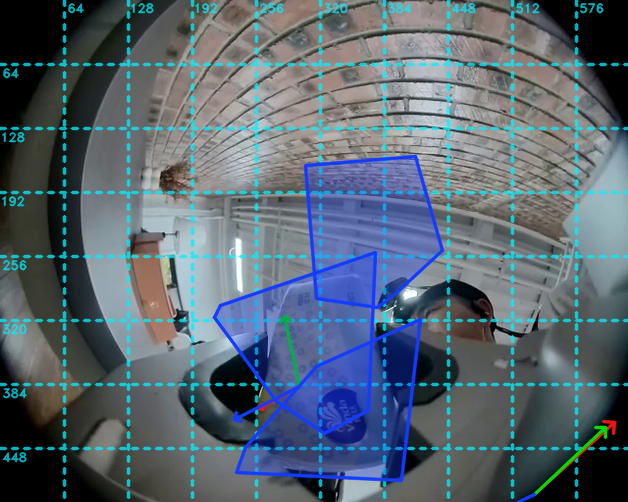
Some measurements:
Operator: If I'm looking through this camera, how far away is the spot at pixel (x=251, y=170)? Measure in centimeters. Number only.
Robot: 100
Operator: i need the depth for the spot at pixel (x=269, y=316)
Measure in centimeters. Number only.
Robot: 322
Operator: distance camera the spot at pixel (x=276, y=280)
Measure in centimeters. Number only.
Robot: 301
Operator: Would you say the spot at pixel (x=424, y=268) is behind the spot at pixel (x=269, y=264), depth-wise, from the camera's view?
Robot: no
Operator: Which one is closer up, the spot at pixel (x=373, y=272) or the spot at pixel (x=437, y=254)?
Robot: spot at pixel (x=437, y=254)
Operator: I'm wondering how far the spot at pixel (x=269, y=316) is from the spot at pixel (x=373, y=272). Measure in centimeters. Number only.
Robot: 257
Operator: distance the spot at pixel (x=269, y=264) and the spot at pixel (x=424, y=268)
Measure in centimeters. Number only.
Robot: 271
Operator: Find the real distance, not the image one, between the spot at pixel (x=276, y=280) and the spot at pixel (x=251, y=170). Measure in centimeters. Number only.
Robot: 239
